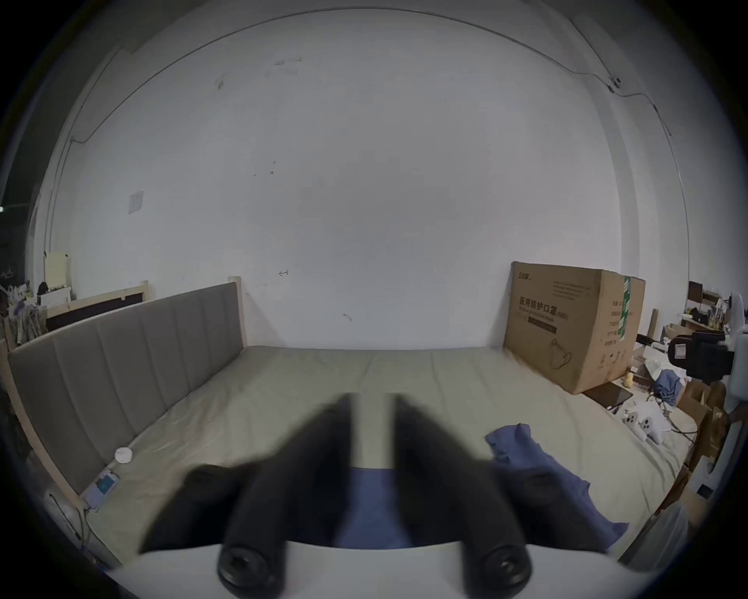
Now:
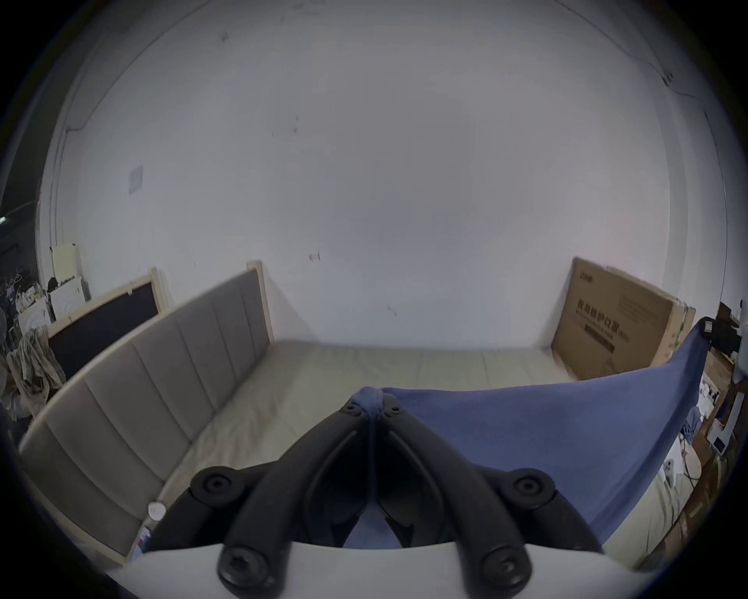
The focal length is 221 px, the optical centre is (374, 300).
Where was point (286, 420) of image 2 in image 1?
[250, 394]
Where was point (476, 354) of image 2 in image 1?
[423, 352]
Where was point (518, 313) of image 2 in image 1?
[460, 314]
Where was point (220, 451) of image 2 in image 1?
[190, 414]
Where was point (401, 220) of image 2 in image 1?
[349, 242]
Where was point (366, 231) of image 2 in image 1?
[322, 252]
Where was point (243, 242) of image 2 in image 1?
[227, 262]
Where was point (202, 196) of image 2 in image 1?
[196, 223]
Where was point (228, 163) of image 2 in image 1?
[219, 198]
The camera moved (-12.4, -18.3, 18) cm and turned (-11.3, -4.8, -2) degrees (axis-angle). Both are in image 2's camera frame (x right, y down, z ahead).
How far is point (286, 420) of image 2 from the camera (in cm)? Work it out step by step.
Same point in image 1: (250, 394)
Lens distortion: too large to triangulate
Depth by eye: about 57.3 cm
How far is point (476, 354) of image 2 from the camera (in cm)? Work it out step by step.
Same point in image 1: (423, 352)
Lens distortion: too large to triangulate
Depth by eye: about 91.5 cm
